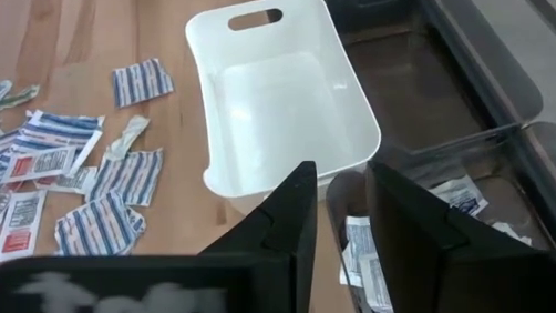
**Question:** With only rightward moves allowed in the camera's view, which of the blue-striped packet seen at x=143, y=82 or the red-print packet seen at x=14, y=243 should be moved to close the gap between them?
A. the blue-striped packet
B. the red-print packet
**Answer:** B

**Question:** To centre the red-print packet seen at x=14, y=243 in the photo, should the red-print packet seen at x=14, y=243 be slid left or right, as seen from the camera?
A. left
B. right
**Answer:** B

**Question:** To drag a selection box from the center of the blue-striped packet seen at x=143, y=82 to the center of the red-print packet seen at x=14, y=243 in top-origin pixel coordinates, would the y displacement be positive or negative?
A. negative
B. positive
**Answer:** B

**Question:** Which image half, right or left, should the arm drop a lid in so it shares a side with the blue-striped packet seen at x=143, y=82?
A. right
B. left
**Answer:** B

